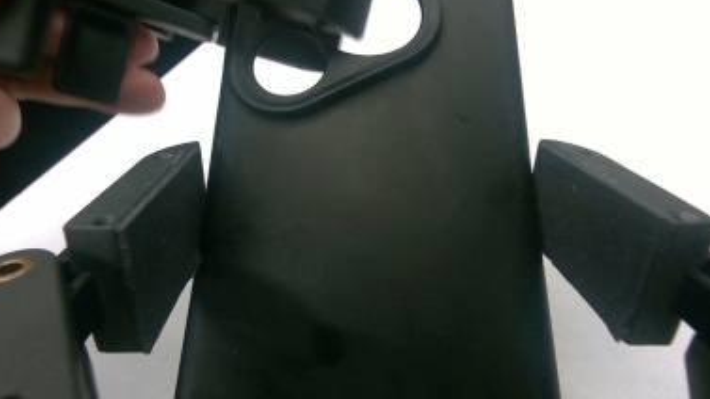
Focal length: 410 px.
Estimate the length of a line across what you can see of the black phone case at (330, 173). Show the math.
True size ≈ 7.1 cm
Endpoints: (209, 173), (530, 173)
Size in pixels = 530 - 209 = 321 px
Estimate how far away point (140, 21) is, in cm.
13.7
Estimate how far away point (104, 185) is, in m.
0.34
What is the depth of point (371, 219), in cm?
8.5
